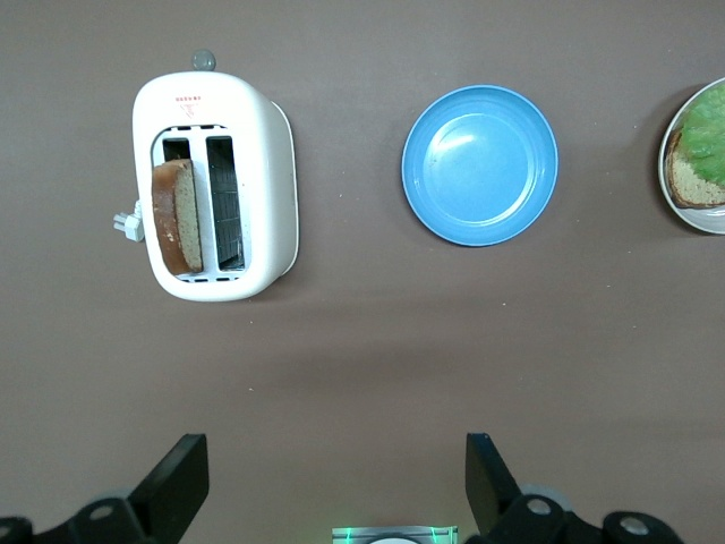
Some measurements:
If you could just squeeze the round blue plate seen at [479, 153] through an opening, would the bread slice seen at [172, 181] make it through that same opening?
Yes.
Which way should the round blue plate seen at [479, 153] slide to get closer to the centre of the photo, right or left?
Left.
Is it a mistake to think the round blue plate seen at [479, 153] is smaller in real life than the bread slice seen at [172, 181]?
Yes.
